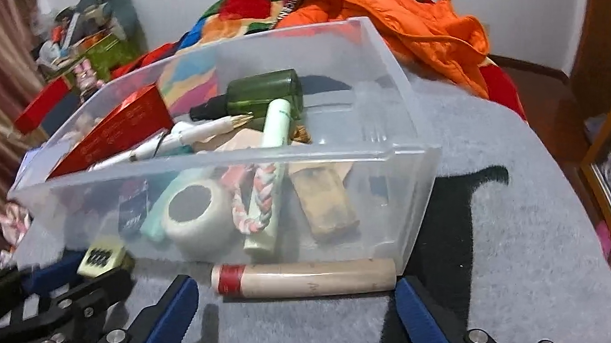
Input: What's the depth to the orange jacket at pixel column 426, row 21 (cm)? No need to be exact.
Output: 34 centimetres
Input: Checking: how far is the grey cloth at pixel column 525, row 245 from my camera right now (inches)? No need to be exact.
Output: 4 inches
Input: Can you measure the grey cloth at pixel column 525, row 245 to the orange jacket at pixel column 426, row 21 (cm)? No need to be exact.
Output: 41 centimetres
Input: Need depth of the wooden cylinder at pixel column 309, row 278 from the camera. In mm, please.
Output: 115 millimetres
